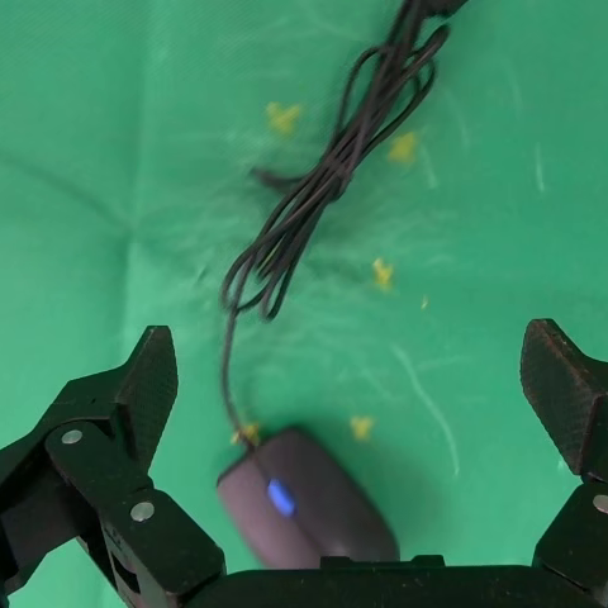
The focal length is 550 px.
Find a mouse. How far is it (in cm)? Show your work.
Position in the image: (303, 512)
Edges: (252, 552), (356, 483)
Size in the image = sqrt((356 - 252)^2 + (552 - 483)^2) = 125 px
Actual size: about 5.9 cm
Distance = focal length * actual size / size in the image = 550 * 5.9 / 125 = 26.0 cm
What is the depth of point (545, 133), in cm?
26.2
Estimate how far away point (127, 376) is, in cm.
12.0
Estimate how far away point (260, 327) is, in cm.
25.1
